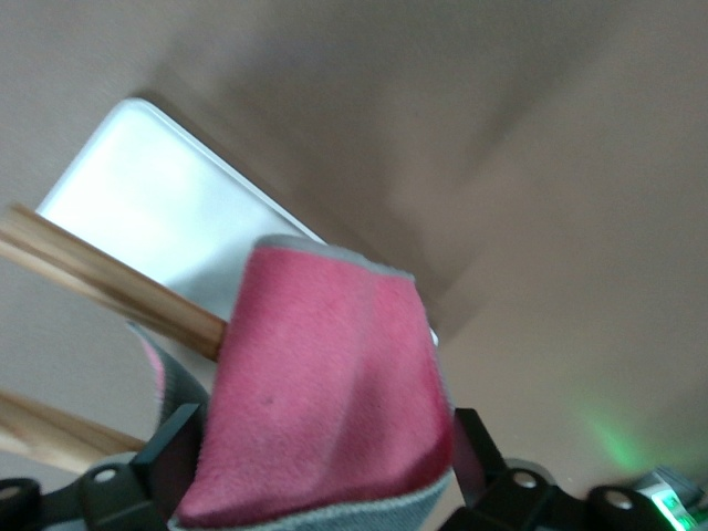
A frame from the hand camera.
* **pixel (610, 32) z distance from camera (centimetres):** 22.5
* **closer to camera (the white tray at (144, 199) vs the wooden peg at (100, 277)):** wooden peg
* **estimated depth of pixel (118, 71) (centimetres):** 18.6
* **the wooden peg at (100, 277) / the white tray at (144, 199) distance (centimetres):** 9.5
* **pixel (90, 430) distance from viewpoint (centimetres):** 13.3
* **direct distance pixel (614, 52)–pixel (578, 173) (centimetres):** 6.7
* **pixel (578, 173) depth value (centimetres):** 26.6
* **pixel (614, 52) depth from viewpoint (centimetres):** 23.1
